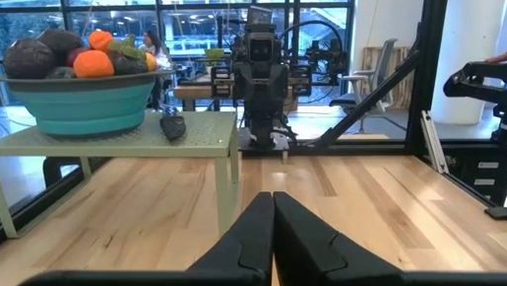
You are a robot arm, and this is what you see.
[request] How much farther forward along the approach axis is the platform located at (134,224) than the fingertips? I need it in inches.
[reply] The platform located at (134,224): 12.2 inches.
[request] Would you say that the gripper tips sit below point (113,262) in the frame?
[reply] No.
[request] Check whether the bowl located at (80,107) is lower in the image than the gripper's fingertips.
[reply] No.
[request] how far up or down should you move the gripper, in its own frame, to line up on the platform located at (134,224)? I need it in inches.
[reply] Shift 8.3 inches down.
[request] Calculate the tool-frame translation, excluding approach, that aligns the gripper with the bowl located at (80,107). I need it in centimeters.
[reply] The gripper should go 21.4 centimeters left and 2.8 centimeters down.
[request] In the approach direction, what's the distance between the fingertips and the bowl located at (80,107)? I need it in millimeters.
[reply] Still 283 millimeters.
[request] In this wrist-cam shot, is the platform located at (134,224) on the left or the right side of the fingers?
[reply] That's left.
